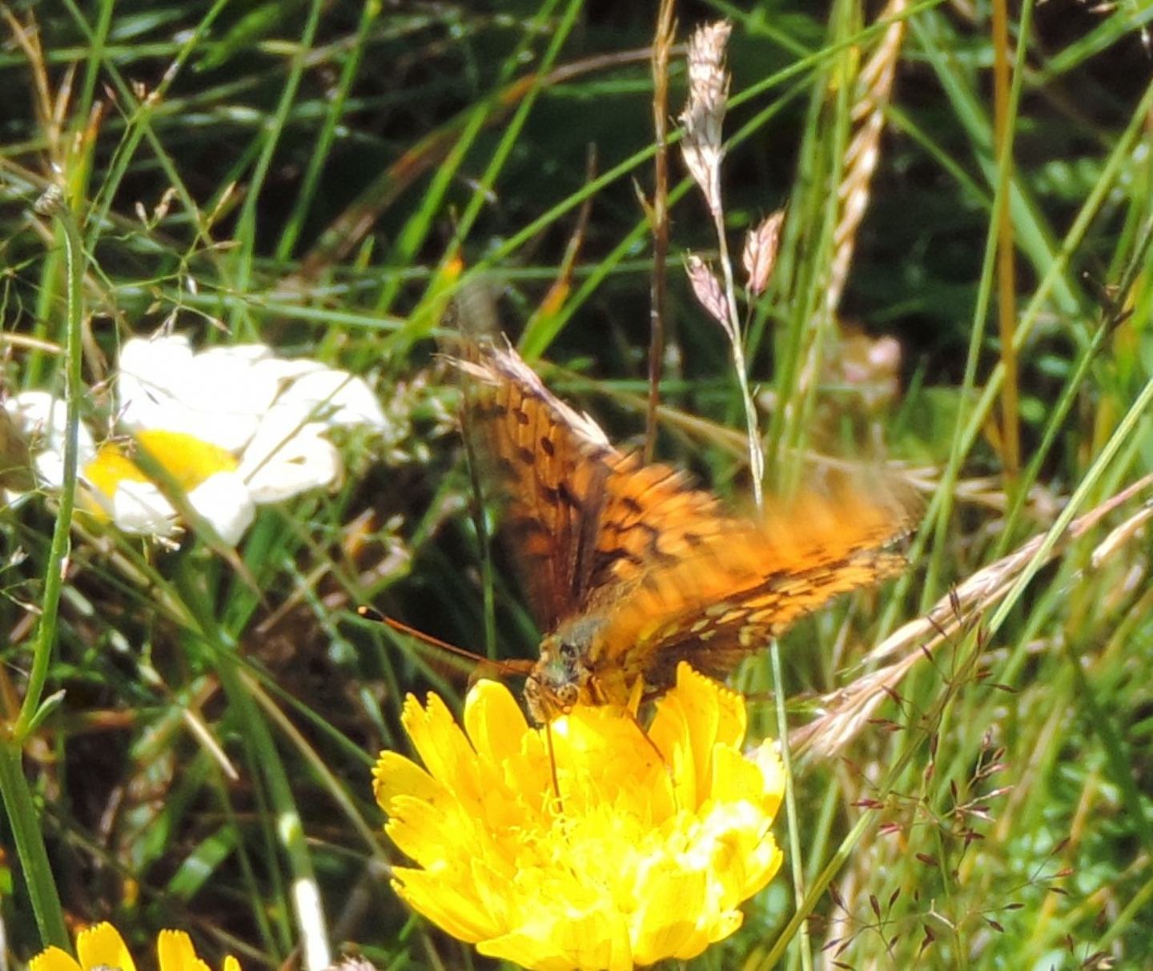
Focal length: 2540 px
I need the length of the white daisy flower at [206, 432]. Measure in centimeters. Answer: Roughly 3.8 cm.
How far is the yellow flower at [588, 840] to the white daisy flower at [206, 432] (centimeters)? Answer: Around 7.3 cm.
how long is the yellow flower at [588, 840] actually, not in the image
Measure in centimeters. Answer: Somewhere around 3.5 cm.
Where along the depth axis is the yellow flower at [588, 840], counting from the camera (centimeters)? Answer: Somewhere near 23.3 cm.
